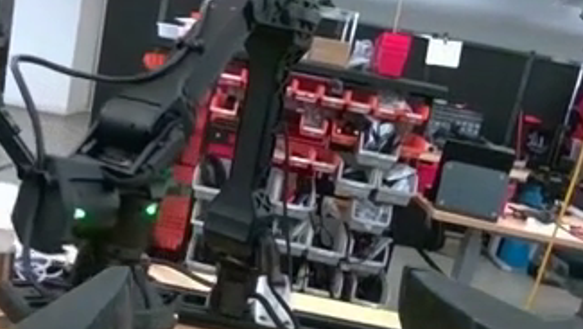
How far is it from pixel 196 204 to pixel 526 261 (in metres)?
2.634

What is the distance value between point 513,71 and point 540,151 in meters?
0.715

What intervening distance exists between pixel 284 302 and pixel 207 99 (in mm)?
323

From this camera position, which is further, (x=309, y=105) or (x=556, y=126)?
(x=556, y=126)

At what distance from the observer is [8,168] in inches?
26.70

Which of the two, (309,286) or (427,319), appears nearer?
(427,319)

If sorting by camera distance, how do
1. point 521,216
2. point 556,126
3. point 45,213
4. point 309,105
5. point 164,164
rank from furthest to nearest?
point 556,126, point 521,216, point 309,105, point 164,164, point 45,213

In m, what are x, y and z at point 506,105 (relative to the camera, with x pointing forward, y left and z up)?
(4.976, -1.702, 0.470)

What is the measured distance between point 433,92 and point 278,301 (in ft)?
5.856

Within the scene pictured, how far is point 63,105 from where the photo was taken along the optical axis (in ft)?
17.036

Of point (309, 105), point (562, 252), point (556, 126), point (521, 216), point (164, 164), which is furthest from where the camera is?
point (556, 126)

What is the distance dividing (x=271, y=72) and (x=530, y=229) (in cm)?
192.3

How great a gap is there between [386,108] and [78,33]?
369.9 centimetres

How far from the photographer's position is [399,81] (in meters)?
2.348

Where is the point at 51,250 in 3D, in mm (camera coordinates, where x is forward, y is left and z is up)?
(417, 183, -65)

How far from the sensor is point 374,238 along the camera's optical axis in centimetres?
243.9

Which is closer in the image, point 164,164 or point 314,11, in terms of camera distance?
point 164,164

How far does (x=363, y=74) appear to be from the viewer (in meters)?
2.336

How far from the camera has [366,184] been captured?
233.4 centimetres

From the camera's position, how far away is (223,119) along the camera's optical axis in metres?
2.420

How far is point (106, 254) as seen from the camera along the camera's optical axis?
49.4 cm

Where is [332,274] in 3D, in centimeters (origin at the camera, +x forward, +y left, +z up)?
(244.9, -16.1, -45.8)

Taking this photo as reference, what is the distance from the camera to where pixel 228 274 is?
0.713m
